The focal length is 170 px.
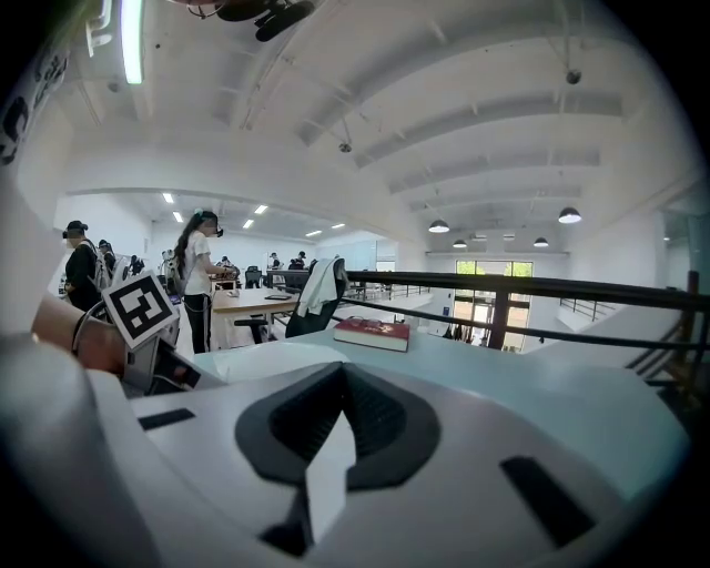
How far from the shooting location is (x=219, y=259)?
4331 mm

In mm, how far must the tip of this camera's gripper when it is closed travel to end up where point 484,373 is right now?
472

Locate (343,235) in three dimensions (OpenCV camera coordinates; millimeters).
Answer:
(-229, -1587, 5607)

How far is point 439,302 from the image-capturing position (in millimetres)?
6089

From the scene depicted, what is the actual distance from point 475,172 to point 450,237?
9.295ft

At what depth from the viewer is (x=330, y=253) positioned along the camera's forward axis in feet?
18.651

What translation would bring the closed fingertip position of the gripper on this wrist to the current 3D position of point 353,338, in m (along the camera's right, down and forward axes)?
(0.019, 0.151, 0.474)

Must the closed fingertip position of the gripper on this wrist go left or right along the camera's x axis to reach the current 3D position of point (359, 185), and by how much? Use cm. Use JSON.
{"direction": "right", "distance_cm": 25.2}

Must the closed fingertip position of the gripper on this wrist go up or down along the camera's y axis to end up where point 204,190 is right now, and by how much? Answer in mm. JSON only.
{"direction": "up", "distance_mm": 1350}

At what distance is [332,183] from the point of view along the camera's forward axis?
322.1cm

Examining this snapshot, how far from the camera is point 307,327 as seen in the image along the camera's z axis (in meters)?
1.045

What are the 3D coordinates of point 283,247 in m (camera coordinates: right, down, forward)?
(-2.199, -1.126, 5.255)

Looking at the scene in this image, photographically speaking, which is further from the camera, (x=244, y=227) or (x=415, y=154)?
(x=244, y=227)

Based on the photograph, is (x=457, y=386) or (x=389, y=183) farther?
(x=389, y=183)

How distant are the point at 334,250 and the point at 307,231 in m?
1.125

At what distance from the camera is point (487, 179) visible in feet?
10.143

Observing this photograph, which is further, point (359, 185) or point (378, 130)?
point (359, 185)

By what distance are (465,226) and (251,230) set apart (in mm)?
7322

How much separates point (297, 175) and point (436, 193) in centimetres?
377.6

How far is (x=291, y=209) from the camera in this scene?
9.006 feet

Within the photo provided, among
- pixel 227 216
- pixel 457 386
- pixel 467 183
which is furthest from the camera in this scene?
pixel 227 216

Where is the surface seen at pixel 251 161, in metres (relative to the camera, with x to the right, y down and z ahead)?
(-1.586, -1.942, 2.111)

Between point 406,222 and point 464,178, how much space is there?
2.246m

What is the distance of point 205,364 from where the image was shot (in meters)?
0.334

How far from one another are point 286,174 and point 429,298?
597.8 cm

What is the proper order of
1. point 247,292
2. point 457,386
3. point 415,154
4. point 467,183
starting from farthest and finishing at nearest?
point 467,183 > point 415,154 > point 247,292 > point 457,386

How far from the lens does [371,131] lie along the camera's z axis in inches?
101.15
